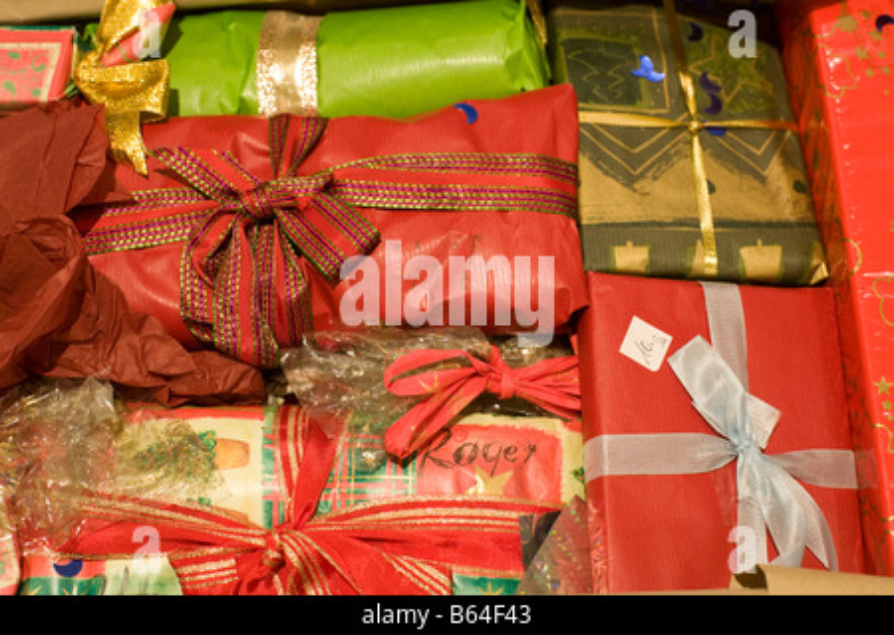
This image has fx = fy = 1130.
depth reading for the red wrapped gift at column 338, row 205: 58.7 cm
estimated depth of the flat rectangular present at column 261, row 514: 58.3 cm
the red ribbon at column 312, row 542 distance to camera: 56.4 cm
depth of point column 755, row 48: 66.0 cm
